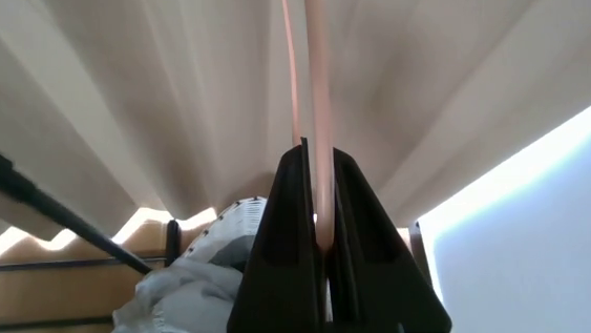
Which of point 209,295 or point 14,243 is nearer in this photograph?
point 209,295

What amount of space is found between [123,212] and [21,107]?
50.7 centimetres

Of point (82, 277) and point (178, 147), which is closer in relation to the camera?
point (178, 147)

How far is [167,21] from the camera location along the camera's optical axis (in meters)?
0.399

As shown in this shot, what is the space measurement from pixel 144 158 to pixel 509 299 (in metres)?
0.828

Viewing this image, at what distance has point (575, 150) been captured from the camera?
1.899 ft

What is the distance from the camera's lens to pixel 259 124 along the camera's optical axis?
0.636 meters

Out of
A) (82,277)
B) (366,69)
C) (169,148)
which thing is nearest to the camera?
(366,69)

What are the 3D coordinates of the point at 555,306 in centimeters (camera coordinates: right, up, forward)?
(47.9, -25.7, 62.5)

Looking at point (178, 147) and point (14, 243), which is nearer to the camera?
point (178, 147)

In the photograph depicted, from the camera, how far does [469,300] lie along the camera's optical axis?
2.791 ft

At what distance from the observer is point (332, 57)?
49.5cm

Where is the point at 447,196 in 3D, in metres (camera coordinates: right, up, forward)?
(0.396, -0.080, 0.894)

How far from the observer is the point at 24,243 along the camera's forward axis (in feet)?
3.057

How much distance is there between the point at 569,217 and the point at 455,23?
16.17 inches

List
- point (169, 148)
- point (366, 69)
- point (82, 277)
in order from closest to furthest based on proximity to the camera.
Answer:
point (366, 69)
point (169, 148)
point (82, 277)

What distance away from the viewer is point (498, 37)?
46.2cm

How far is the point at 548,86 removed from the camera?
21.23 inches

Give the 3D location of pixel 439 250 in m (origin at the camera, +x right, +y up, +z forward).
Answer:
(0.410, -0.240, 0.975)

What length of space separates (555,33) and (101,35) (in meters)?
0.573

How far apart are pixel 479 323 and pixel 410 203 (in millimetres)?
339

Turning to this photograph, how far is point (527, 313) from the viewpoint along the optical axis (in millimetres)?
684

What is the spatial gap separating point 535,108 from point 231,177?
0.628 meters
